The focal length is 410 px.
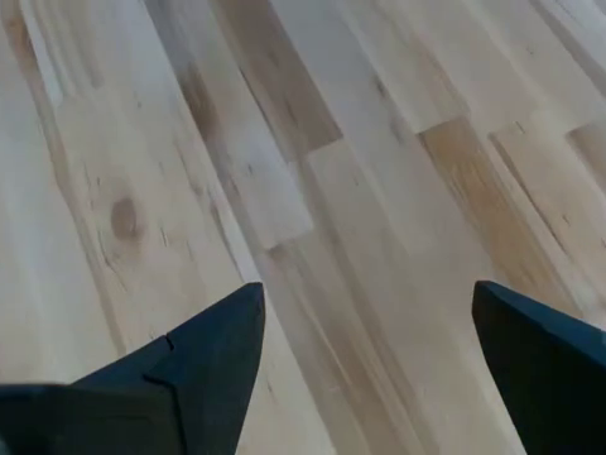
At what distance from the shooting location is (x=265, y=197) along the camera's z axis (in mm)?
267

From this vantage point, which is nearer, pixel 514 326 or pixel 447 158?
pixel 514 326

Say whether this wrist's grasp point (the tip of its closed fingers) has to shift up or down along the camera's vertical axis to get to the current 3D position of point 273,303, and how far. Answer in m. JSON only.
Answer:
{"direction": "down", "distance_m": 0.027}

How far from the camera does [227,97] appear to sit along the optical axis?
11.48 inches

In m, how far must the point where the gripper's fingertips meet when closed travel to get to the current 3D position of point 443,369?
0.150

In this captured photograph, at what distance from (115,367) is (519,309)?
7.6 centimetres

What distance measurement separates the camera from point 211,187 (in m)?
0.272

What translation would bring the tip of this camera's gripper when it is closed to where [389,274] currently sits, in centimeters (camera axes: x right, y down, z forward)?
(3.4, 1.0, 13.9)

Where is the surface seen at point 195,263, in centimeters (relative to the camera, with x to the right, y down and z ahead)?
(-6.6, 2.2, 25.8)

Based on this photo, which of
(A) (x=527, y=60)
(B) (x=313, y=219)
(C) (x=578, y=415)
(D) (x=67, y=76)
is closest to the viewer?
(C) (x=578, y=415)

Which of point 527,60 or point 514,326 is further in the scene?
point 527,60

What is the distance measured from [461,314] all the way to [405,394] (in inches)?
2.26

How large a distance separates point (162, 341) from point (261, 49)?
0.892 ft

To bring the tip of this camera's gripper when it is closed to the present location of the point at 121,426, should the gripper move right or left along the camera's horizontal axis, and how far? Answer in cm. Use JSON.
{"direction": "left", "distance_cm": 4.0}

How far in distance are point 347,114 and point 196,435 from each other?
0.804 ft

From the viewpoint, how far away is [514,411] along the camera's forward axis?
0.084m

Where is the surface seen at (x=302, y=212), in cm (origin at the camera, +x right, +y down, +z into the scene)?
(0.0, -0.9, 26.2)

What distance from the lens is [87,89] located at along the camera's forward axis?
303 mm

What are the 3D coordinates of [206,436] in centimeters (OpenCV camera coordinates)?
(-1.7, 3.6, 7.2)

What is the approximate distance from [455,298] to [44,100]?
1.022 ft

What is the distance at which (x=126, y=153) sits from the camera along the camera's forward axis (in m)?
0.285

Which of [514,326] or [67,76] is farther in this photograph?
[67,76]

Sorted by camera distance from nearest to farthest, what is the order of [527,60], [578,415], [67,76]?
[578,415] < [527,60] < [67,76]

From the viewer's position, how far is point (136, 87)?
30.0 centimetres

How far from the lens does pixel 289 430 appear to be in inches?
8.93

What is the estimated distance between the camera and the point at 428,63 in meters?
0.287

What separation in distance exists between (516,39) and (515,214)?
137 mm
